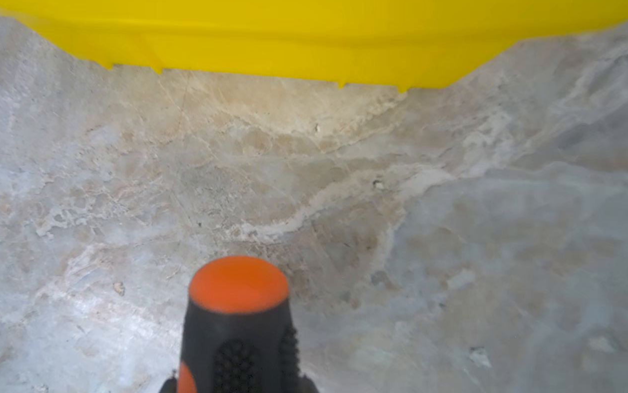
Please tell me the depth of the spot at (x=303, y=264) as seen from the camera. (Unit: meters) Leave out the unit.
Answer:
0.146
what depth is the spot at (x=301, y=336) at
(Unit: meters) Leave out the unit.
Answer:
0.145
Point to the yellow bin.
Answer:
(x=275, y=10)
